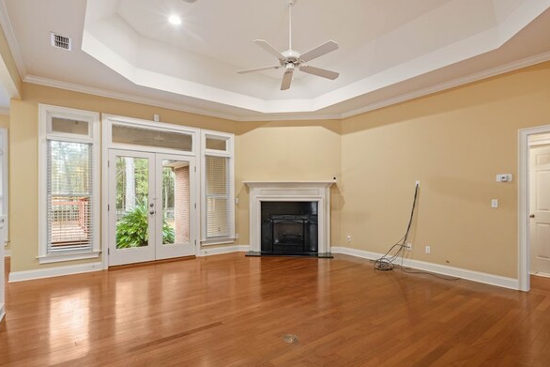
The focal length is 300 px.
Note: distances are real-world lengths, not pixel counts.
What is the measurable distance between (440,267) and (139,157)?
5572mm

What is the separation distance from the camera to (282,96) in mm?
6443

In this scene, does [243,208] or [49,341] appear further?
[243,208]

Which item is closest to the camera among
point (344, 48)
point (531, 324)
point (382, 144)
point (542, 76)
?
point (531, 324)

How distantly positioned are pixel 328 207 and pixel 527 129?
354 centimetres

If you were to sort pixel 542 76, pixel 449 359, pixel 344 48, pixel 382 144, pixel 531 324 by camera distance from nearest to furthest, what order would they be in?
pixel 449 359, pixel 531 324, pixel 542 76, pixel 344 48, pixel 382 144

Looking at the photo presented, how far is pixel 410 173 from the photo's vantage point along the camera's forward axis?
5.27m

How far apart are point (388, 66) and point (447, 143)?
5.21 ft

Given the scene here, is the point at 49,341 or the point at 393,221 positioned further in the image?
the point at 393,221

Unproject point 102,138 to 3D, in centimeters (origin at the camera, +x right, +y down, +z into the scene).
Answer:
(-297, -78, 517)

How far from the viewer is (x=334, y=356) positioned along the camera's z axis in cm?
239

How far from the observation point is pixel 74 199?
496cm

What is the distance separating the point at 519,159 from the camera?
13.1ft

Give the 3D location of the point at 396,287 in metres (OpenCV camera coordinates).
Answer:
(1.70, 1.45, 4.10)

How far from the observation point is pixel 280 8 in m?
3.89

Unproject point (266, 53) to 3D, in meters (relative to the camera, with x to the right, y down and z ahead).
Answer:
(-0.15, -2.20, 5.03)

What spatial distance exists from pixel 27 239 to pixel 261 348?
421 cm

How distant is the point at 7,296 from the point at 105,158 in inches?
93.3

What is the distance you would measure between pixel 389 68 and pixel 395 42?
467mm

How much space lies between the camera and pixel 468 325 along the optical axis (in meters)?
2.93

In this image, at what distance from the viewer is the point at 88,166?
510 centimetres

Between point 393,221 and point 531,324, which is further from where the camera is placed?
point 393,221

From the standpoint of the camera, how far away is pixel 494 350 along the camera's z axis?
2.45 m
